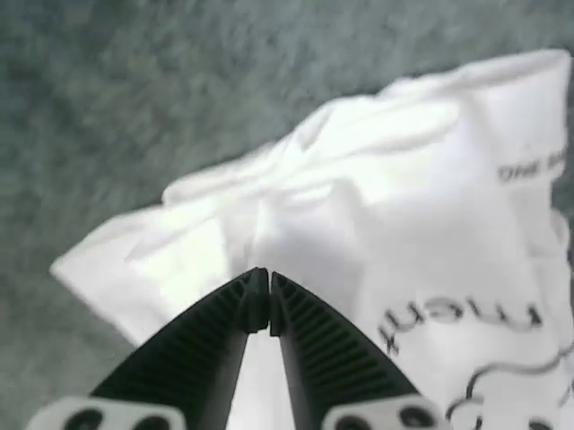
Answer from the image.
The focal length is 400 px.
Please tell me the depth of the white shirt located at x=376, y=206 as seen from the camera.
~12.7cm
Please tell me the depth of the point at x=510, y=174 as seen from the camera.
~12.0cm
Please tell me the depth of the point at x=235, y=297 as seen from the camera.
~11.5cm
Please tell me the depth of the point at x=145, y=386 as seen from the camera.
~8.1cm
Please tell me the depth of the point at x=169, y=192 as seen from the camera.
~13.5cm
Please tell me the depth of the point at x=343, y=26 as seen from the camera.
~10.7cm
